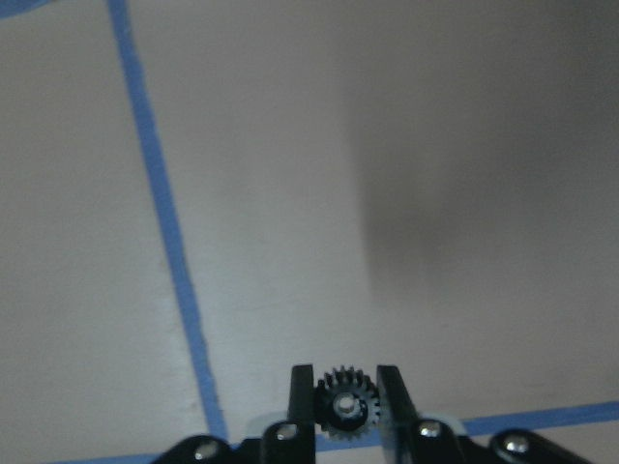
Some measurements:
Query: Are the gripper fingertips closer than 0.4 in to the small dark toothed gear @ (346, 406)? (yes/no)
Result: No
